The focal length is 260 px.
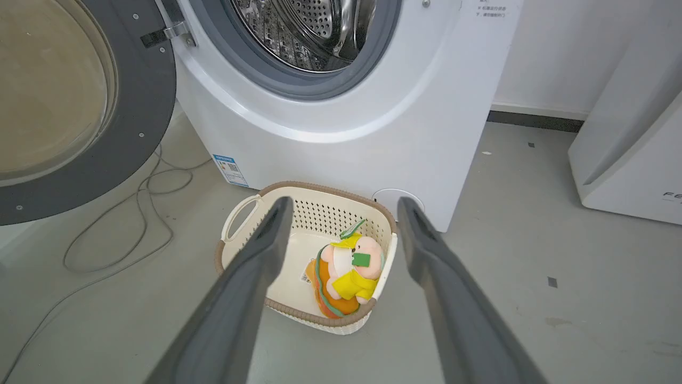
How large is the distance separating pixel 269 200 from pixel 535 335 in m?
0.564

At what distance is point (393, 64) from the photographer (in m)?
0.372

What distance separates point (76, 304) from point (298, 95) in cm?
70.4

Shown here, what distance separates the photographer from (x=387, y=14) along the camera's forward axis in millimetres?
329

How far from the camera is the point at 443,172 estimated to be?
1.494 feet

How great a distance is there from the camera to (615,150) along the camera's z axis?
51.6 cm

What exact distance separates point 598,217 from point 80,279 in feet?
4.157

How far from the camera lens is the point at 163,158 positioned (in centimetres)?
95.7

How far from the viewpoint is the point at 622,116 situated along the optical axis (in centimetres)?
49.8

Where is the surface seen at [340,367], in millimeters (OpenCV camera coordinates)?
(1, 311, 454)

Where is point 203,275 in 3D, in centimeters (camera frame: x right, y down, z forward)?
(-31.3, 19.8, 60.2)

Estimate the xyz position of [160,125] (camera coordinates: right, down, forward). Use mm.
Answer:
(-332, -119, 482)

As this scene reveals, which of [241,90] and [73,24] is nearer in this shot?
[73,24]

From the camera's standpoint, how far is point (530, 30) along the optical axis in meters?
0.653

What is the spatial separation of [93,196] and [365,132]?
0.488 m

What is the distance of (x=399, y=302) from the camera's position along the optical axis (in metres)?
0.518

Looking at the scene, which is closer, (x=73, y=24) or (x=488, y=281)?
(x=73, y=24)

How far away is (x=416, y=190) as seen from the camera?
509 millimetres

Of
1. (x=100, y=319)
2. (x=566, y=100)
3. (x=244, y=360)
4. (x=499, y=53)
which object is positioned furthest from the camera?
(x=566, y=100)

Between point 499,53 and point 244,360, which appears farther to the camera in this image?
point 499,53

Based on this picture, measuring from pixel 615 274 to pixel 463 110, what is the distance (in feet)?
1.629

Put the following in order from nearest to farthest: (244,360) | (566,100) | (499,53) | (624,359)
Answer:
(244,360), (499,53), (624,359), (566,100)

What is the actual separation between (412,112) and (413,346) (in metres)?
0.403
